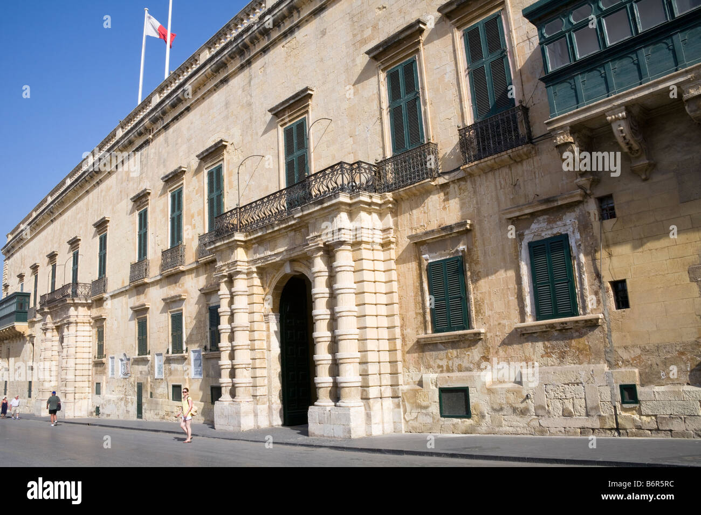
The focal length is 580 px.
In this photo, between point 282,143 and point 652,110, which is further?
point 282,143

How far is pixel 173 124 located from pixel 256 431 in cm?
1406

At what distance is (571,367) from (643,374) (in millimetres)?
1271

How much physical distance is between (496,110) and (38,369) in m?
31.3

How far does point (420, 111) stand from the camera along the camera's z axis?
14430mm

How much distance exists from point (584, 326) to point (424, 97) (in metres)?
6.76

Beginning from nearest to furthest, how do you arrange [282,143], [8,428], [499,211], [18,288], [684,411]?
[684,411]
[499,211]
[282,143]
[8,428]
[18,288]

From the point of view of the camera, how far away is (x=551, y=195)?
1175 cm

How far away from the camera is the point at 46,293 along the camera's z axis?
36.2 meters

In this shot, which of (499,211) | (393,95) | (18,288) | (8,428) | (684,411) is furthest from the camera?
(18,288)

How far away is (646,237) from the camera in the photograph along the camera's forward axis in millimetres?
10406

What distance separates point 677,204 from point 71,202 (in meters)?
33.5

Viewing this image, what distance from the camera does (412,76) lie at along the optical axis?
14.7m

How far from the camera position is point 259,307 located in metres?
17.6

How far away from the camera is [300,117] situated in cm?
1797

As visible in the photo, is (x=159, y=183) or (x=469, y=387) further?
(x=159, y=183)

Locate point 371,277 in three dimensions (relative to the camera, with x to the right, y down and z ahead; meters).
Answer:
(0.52, 0.49, 14.51)

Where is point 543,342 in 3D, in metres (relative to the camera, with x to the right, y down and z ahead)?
(3.85, 1.70, 11.61)

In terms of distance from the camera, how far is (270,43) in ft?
63.8

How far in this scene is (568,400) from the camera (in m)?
11.1

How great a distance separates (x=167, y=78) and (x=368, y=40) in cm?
1225

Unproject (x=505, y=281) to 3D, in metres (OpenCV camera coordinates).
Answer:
(3.28, 0.51, 12.34)
